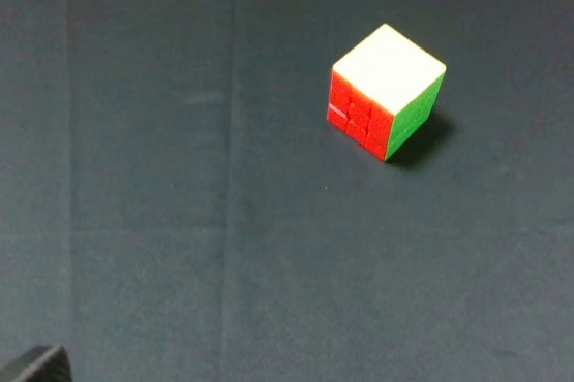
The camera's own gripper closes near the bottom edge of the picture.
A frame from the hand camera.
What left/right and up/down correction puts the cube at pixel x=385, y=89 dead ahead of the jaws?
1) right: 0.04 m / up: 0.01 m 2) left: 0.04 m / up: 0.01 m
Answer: 1
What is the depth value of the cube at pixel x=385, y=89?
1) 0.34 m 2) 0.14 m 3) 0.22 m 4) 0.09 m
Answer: 1
